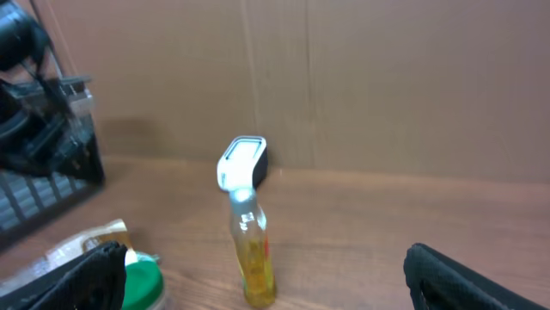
Operator: Work out how far pixel <173, 86> is from the camera's viewpoint. (Unit: centimetres) Return JSON.
Robot: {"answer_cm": 77}
Operator: Estimate the distance between the camera and pixel <449, 199>. (Unit: centimetres) Return JSON.
Robot: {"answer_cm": 53}
Operator: Checking: how far is pixel <362, 282> from my camera right now? (Unit: centimetres) Return JSON.
Robot: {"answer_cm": 38}
Operator: What is the true 3D distance from pixel <173, 86> to pixel <449, 199>? (Unit: centimetres) Return JSON.
Robot: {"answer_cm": 71}
Operator: Is pixel <403, 251> nearer the camera than pixel <540, 98>, or is it the reverse? Return JSON.
Robot: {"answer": "pixel <403, 251>"}
Operator: From where this photo was taken, how far away is pixel <375, 140>? (Unit: centimetres) Return JSON.
Robot: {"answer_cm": 63}
Operator: Please compute the straight-line distance between pixel <184, 207> and pixel <375, 140>. (Unit: centimetres) Return JSON.
Robot: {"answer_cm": 45}
